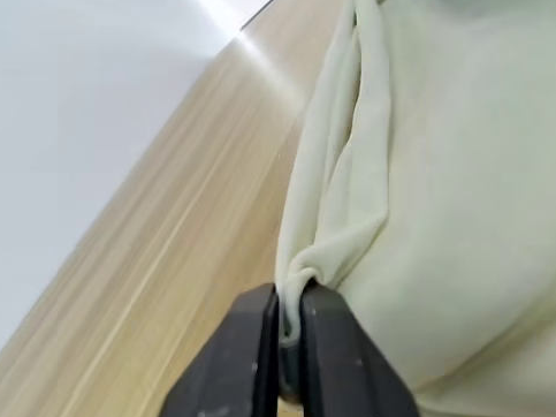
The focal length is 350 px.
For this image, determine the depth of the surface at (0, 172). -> Its depth is about 56.0 centimeters.
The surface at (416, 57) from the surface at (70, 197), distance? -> It's about 61.1 centimeters.
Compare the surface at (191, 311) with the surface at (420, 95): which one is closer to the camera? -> The surface at (420, 95) is nearer the lens.
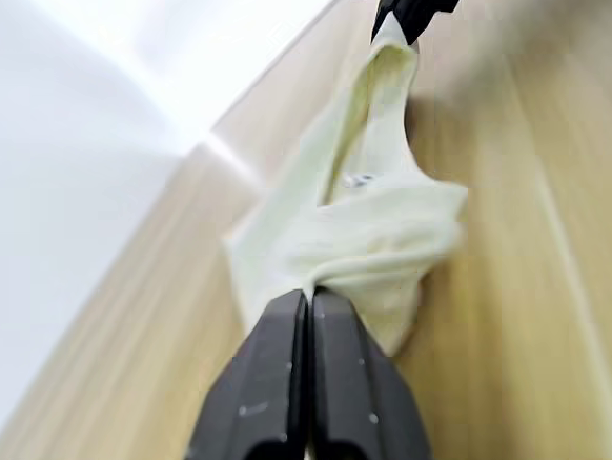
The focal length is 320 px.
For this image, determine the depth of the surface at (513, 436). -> Its depth is about 10.0 centimeters.
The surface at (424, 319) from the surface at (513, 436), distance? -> It's about 5.1 centimeters.
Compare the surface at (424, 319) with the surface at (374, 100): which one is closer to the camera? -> The surface at (424, 319) is nearer the lens.
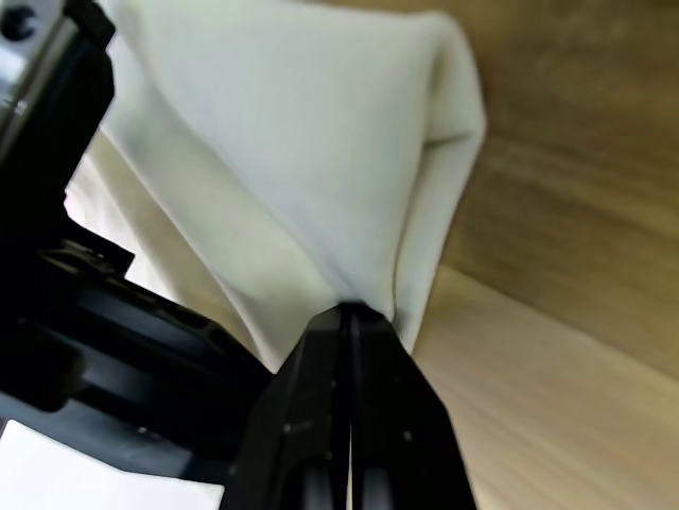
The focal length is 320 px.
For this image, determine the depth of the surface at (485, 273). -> Its depth is about 7.1 centimeters.
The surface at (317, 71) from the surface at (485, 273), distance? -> It's about 5.6 centimeters.
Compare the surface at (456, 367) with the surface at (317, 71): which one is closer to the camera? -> The surface at (317, 71) is nearer the lens.
